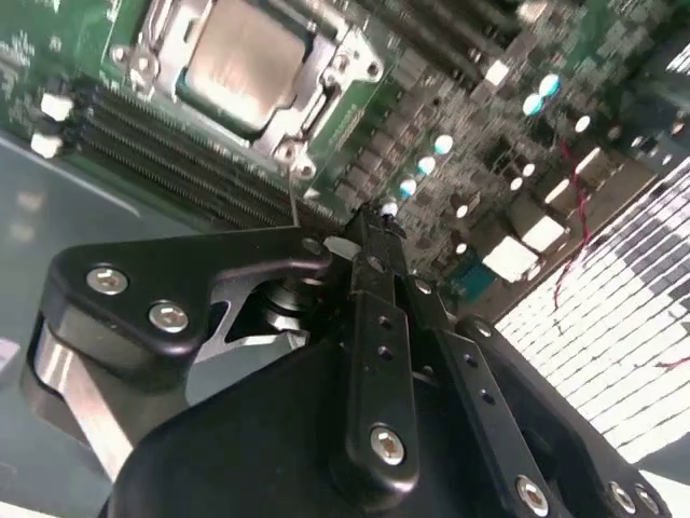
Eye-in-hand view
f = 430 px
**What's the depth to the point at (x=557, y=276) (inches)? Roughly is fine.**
I'd estimate 8 inches.

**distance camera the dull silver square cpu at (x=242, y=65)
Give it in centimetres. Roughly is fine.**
18 centimetres from the camera.

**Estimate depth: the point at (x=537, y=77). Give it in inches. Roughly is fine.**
Roughly 7 inches.

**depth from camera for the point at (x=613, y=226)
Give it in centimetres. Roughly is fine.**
Maybe 18 centimetres.

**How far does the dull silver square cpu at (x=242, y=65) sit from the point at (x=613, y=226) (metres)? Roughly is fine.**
~0.17 metres

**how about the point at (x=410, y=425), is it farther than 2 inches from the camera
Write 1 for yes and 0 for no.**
1

